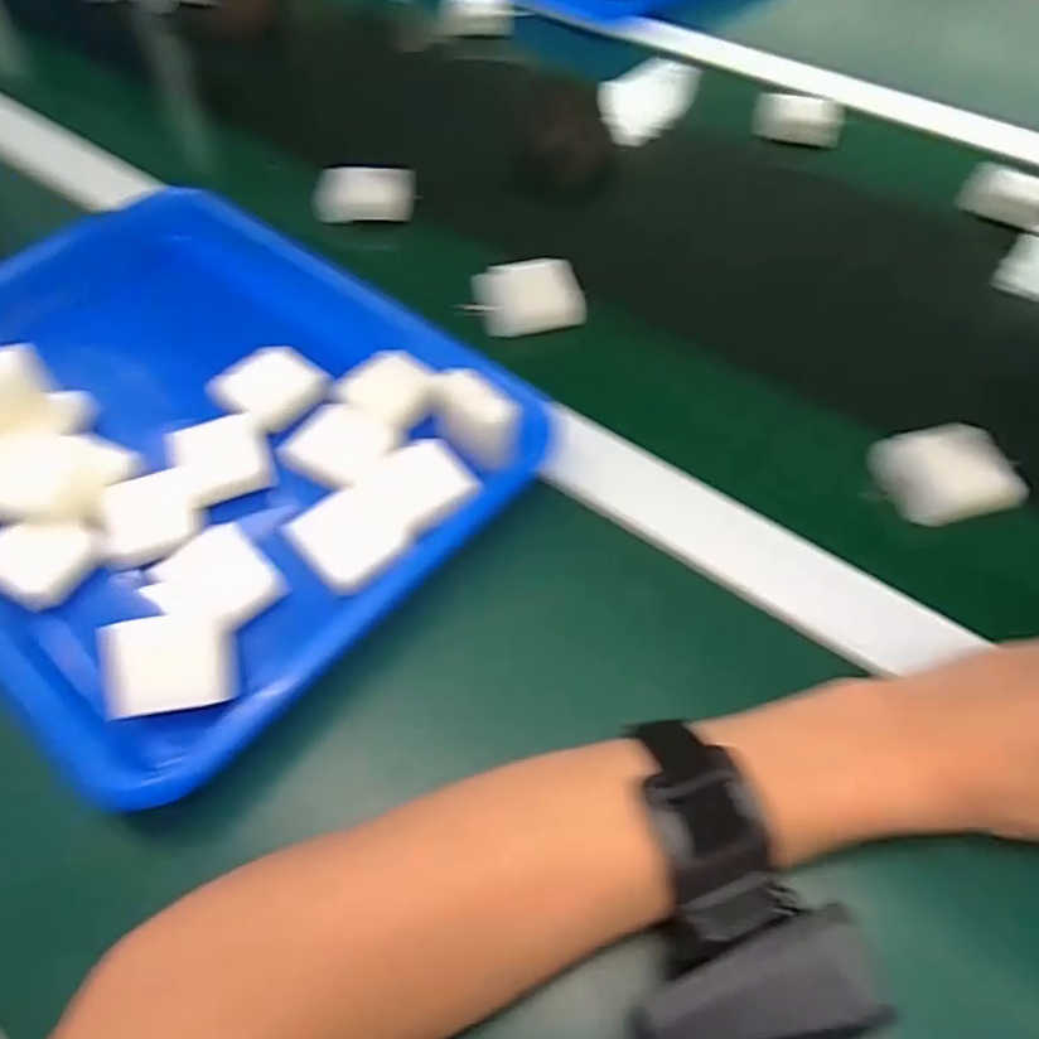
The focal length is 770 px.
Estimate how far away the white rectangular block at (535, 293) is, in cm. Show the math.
Endpoints: (470, 308), (583, 290)
True size ~ 6.7 cm
Size in pixels = sqrt((583 - 470)**2 + (308 - 290)**2) = 114 px
Depth = focal length * true size / size in pixels = 770 * 6.7 / 114 = 45.3 cm
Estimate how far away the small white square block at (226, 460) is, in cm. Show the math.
Endpoints: (175, 475), (267, 444)
True size ~ 4.7 cm
Size in pixels = sqrt((267 - 175)**2 + (475 - 444)**2) = 97 px
Depth = focal length * true size / size in pixels = 770 * 4.7 / 97 = 37.3 cm
